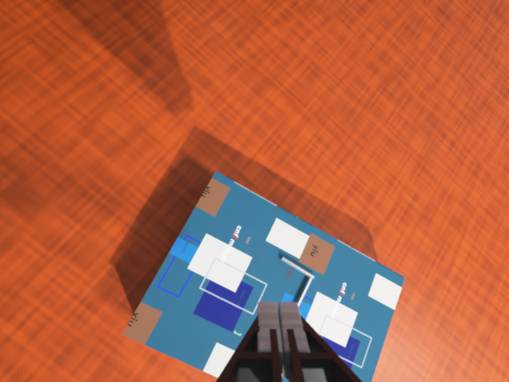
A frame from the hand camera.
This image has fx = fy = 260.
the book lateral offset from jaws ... left 1.4 cm
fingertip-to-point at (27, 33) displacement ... left 18.4 cm, up 16.0 cm, forward 10.5 cm
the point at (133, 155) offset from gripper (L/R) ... left 10.5 cm
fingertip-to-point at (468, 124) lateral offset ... right 22.6 cm
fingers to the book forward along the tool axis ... 5.9 cm
